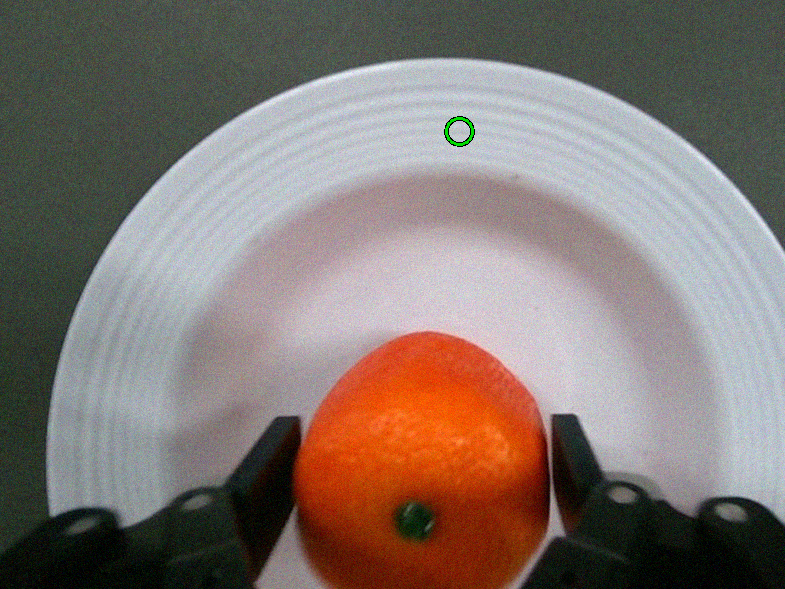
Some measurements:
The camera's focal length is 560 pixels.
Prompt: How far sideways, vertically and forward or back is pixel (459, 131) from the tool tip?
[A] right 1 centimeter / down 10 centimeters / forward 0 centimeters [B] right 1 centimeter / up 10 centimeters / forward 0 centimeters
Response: [B] right 1 centimeter / up 10 centimeters / forward 0 centimeters

